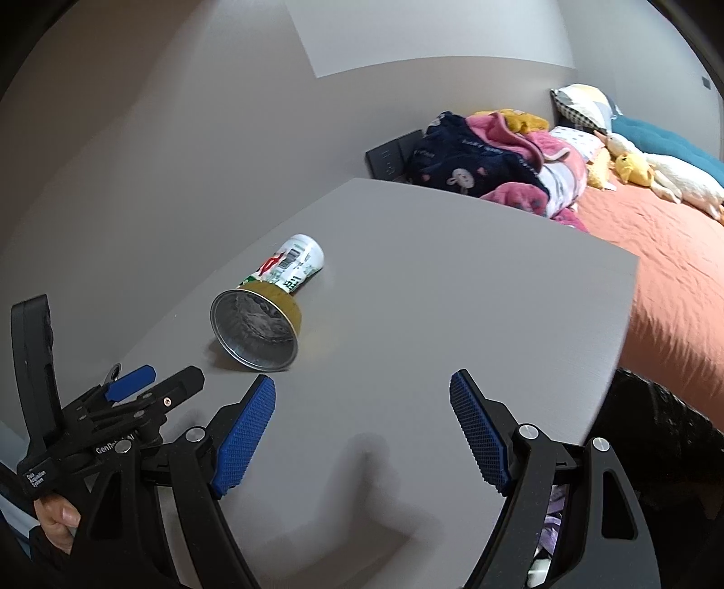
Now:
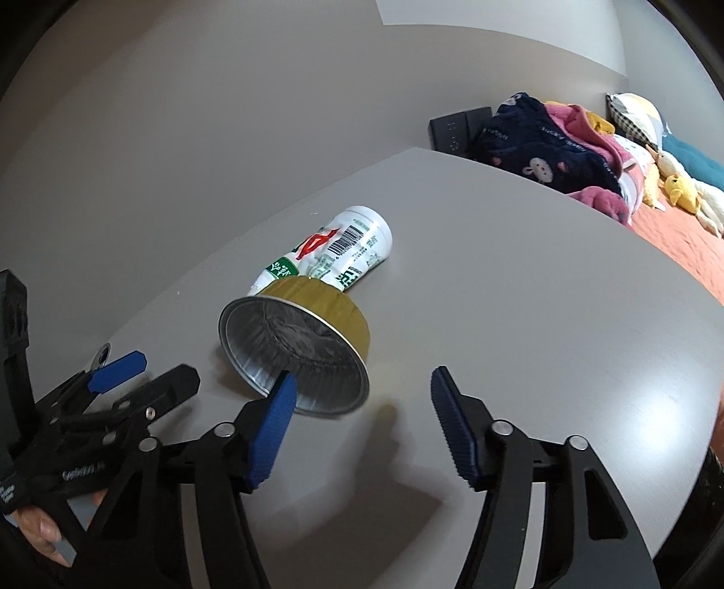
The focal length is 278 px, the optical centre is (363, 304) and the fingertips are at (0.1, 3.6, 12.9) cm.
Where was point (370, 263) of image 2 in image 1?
[306, 272]
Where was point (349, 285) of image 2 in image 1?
[293, 289]
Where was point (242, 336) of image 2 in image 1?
[225, 325]
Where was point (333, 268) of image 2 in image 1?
[281, 278]
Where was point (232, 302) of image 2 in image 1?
[216, 299]
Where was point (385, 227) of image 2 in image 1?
[316, 247]
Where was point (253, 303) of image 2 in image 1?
[229, 300]
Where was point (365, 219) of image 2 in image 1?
[302, 243]
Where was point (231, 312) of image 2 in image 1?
[216, 305]
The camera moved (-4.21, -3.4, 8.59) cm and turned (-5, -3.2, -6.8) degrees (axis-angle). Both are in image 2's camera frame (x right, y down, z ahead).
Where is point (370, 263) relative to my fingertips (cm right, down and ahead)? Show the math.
Match in image 1: (306, 272)
Lens distortion: small
Corrected for the turn = (306, 272) rotated by (5, 3.2, 6.8) degrees = (327, 242)
Shift in x = 327 - 370 = -43 px
Pixels from centre = 327 - 363 = -36 px
Depth = (focal length × move right - pixels from centre × move ahead) / shift = (278 × (-4.21) - (-36) × 8.59) / (-43) = (-1170.38 - (-309.24)) / (-43) = -861.14 / (-43) = 20.0 cm
Right of the camera = (x - centre x) × depth / focal length = (370 - 363) × 20.0 / 278 = 0.5 cm
Down from the camera = (y - centre y) × depth / focal length = (263 - 304) × 20.0 / 278 = -2.9 cm
From the fingertips = (right, down, depth) - fingertips = (0.5, -2.9, 20.0) - (0.1, 3.6, 12.9) = (0.4, -6.5, 7.1) cm
If I closed now, would that point be between the fingertips? no
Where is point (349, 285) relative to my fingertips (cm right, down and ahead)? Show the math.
Match in image 1: (293, 289)
Lens distortion: small
Corrected for the turn = (293, 289) rotated by (5, 3.2, 6.8) degrees = (312, 258)
Shift in x = 312 - 349 = -37 px
Pixels from centre = 312 - 363 = -51 px
Depth = (focal length × move right - pixels from centre × move ahead) / shift = (278 × (-4.21) - (-51) × 8.59) / (-37) = (-1170.38 - (-438.09)) / (-37) = -732.29 / (-37) = 19.8 cm
Right of the camera = (x - centre x) × depth / focal length = (349 - 363) × 19.8 / 278 = -1.0 cm
Down from the camera = (y - centre y) × depth / focal length = (285 - 304) × 19.8 / 278 = -1.4 cm
From the fingertips = (right, down, depth) - fingertips = (-1.0, -1.4, 19.8) - (0.1, 3.6, 12.9) = (-1.1, -5.0, 6.9) cm
If I closed now, would that point be between the fingertips? no
